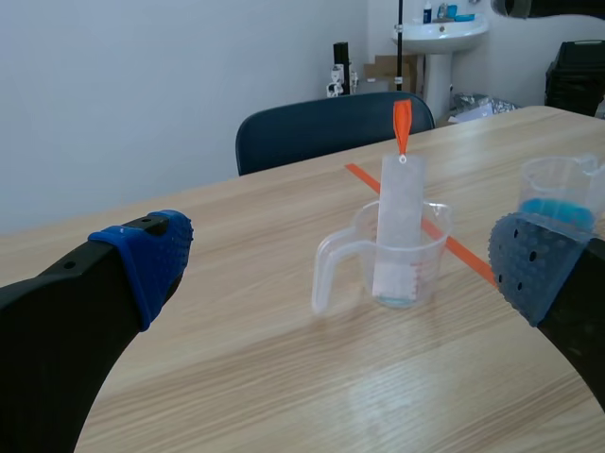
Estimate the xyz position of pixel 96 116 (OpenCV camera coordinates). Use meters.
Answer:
(-0.581, -0.326, 1.026)

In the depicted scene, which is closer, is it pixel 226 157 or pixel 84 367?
pixel 84 367

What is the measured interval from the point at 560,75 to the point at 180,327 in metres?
2.605

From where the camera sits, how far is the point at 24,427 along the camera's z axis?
6.0 cm

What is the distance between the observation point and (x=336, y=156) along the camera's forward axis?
2.414ft

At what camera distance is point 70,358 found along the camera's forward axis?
0.071 m

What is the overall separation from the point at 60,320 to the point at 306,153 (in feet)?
2.518

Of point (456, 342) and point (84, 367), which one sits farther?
point (456, 342)

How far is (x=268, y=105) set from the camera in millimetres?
1674

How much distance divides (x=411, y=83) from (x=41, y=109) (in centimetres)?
231.3

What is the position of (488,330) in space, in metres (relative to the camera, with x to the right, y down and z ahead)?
(0.172, 0.092, 0.348)

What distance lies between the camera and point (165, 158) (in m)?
1.259

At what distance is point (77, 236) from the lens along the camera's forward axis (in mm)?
573

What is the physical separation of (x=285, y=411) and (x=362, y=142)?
65.6 centimetres

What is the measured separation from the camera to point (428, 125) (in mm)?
822

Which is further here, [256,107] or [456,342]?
[256,107]

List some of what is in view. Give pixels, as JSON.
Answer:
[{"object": "blue-liquid beaker", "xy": [557, 193]}]

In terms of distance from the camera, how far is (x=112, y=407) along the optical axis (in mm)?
318
